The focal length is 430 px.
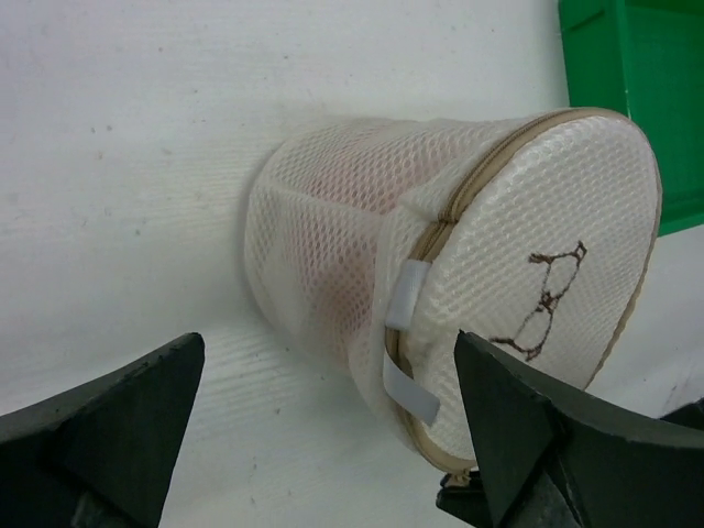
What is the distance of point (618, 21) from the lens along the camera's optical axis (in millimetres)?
343

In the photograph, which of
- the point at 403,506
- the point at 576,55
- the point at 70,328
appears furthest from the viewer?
the point at 576,55

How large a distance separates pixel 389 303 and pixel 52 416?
0.105 metres

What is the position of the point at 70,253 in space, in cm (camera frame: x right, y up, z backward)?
(-15.2, 0.7, -22.3)

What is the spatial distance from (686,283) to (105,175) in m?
0.596

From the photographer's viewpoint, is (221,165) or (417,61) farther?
(417,61)

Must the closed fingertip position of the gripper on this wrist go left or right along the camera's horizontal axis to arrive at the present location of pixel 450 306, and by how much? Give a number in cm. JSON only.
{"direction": "right", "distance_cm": 4.1}

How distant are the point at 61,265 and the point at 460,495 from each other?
233 millimetres

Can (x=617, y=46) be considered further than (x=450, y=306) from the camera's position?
Yes

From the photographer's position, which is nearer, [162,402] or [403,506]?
[162,402]

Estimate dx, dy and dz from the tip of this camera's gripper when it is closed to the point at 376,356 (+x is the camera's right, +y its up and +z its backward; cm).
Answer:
(1.5, -1.0, -1.8)

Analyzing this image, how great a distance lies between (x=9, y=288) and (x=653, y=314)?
566mm

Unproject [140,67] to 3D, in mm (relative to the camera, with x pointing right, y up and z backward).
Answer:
(-123, 112, -238)

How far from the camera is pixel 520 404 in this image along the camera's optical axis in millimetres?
94

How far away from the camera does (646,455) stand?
2.18 inches

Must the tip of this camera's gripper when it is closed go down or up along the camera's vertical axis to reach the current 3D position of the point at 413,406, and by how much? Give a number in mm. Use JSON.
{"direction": "down", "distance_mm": 27}

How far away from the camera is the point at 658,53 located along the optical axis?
18.43 inches

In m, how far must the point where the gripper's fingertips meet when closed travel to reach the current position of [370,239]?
0.047

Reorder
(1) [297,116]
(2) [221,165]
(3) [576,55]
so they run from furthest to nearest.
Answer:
(3) [576,55] → (1) [297,116] → (2) [221,165]

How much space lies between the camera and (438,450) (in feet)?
0.594

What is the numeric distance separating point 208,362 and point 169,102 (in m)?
0.153

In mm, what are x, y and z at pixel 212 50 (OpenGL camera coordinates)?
(-88, 131, -256)

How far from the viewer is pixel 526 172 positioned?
15.0 cm

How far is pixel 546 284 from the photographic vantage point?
17.7 cm

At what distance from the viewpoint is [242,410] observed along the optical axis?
0.264 meters

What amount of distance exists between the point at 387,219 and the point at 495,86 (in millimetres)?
258

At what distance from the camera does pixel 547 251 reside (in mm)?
170
